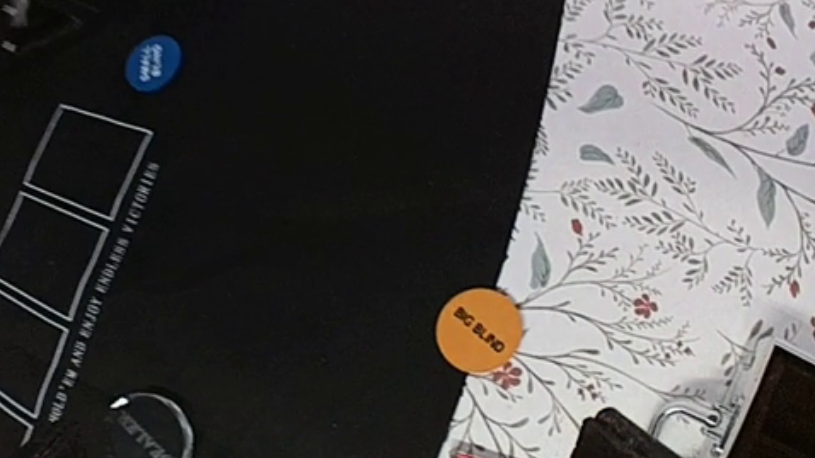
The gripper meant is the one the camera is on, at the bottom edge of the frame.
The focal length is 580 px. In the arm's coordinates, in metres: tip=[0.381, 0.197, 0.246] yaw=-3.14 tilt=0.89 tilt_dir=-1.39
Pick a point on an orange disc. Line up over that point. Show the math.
Orange disc: pixel (481, 331)
Spot straight below the gripper: (424, 421)
Offset right in the picture ~ 0.035 m
Offset up in the picture ~ 0.049 m
Picture right, in the arm's axes = (cos(yaw), sin(yaw)) = (cos(-3.14), sin(-3.14)) = (-1.000, -0.002)
Picture up, in the arm's axes = (-sin(yaw), cos(yaw)) = (0.002, -1.000)
Move = offset right * picture right + offset up * picture up = 0.035 * (-1.000, -0.002) + 0.049 * (0.002, -1.000) = (-0.035, -0.049) m
Target = tip + move = (0.381, 0.197) + (-0.035, -0.049) = (0.346, 0.148) m
Distance to move = sqrt((-0.035)**2 + (-0.049)**2) = 0.060 m
Lined up before moving (within 0.02 m)? 0.060 >= 0.02, so no
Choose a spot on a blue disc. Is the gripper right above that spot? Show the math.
Blue disc: pixel (156, 58)
Spot straight below the gripper: (424, 421)
Offset right in the picture ~ -0.182 m
Offset up in the picture ~ 0.260 m
Picture right, in the arm's axes = (cos(yaw), sin(yaw)) = (cos(-3.14), sin(-3.14)) = (-1.000, -0.002)
Picture up, in the arm's axes = (-sin(yaw), cos(yaw)) = (0.002, -1.000)
Move = offset right * picture right + offset up * picture up = -0.182 * (-1.000, -0.002) + 0.260 * (0.002, -1.000) = (0.183, -0.260) m
Target = tip + move = (0.381, 0.197) + (0.183, -0.260) = (0.564, -0.063) m
Distance to move = sqrt(0.183**2 + (-0.260)**2) = 0.318 m
Lined up (within 0.02 m)? 0.318 >= 0.02, so no
